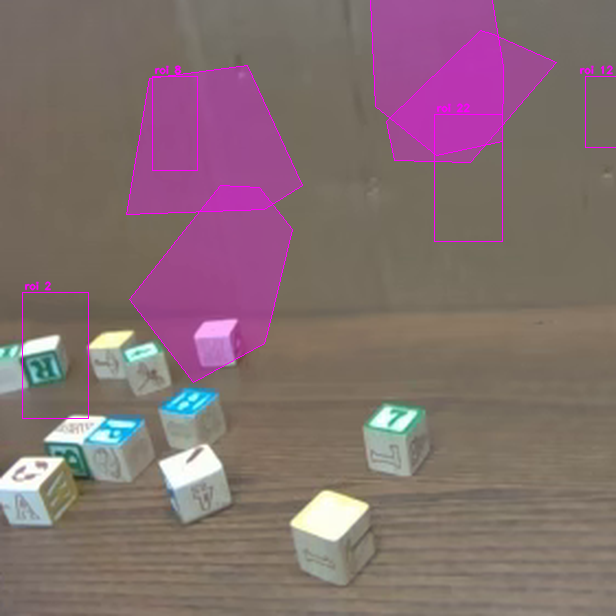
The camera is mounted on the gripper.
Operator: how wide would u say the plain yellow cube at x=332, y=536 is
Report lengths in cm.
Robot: ~3.8 cm
